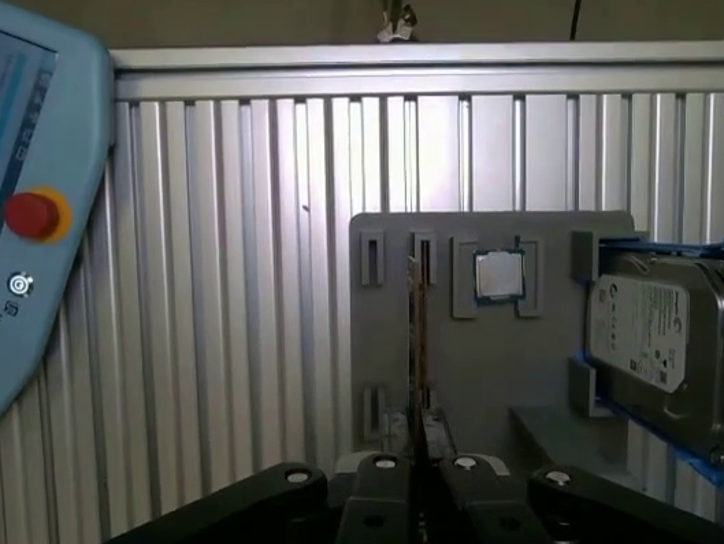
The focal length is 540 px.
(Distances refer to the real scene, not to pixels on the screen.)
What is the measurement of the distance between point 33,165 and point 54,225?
4.4 cm

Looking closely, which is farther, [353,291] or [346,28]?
[346,28]

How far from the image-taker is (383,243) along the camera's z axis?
37.4 cm

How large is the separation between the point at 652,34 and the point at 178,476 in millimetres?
1202

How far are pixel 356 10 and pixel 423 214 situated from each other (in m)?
0.878

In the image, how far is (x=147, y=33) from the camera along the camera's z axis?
3.694 ft

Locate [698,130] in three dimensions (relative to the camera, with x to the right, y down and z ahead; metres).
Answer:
(0.246, -0.103, 0.387)

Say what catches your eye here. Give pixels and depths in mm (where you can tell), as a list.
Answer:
- gray holder (509, 380): 393 mm
- processor chip (496, 274): 375 mm
- ram (416, 339)

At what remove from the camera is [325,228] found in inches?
15.48

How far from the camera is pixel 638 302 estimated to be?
0.313 meters

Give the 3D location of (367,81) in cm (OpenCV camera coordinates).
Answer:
(0.4, -13.5, 38.5)

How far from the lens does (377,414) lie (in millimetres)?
388

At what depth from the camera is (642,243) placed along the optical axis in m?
0.320

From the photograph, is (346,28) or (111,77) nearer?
(111,77)

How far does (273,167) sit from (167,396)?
0.186 meters

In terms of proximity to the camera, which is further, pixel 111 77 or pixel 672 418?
pixel 111 77

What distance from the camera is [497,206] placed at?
0.391m

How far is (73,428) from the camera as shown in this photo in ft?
1.340
